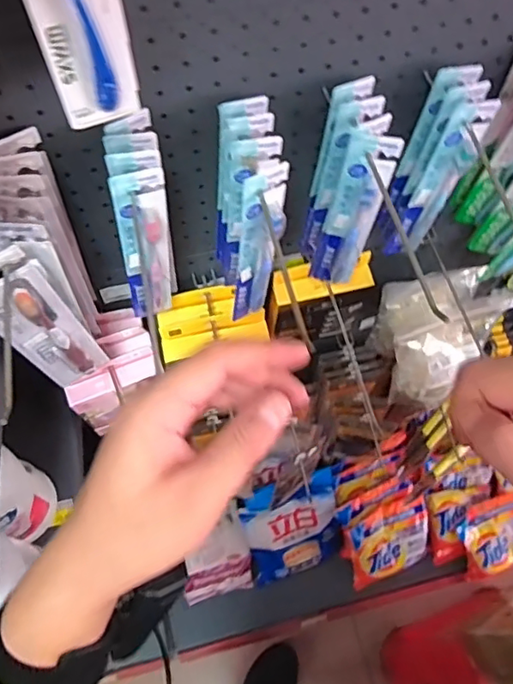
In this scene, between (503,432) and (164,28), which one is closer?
(503,432)

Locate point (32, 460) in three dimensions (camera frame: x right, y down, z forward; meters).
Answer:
(-0.275, 0.144, 0.701)

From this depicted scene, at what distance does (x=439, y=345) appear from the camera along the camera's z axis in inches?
29.11

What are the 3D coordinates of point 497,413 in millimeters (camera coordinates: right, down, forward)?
(126, 37, 296)

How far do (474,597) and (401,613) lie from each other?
198 millimetres

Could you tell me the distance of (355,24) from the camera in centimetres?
45.0

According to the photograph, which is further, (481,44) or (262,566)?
(262,566)

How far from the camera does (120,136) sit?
455 millimetres

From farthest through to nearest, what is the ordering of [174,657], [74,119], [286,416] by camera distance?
1. [174,657]
2. [74,119]
3. [286,416]

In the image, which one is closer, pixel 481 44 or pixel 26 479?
pixel 481 44

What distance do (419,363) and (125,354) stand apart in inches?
15.03

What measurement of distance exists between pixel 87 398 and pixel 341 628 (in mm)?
1237

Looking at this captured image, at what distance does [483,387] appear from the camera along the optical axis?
0.984 feet

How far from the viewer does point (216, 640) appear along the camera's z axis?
1365 millimetres

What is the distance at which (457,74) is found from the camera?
1.605 ft

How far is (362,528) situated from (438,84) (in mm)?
1034

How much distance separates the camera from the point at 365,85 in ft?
1.586

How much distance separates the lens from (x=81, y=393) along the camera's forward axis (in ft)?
2.206

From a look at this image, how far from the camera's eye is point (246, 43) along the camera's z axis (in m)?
0.443

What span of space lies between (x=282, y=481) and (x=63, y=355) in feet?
1.778

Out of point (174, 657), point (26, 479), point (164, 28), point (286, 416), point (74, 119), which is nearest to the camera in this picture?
point (286, 416)

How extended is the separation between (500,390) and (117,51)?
30.0 cm

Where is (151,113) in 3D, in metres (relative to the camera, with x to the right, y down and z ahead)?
(-0.093, -0.202, 0.479)
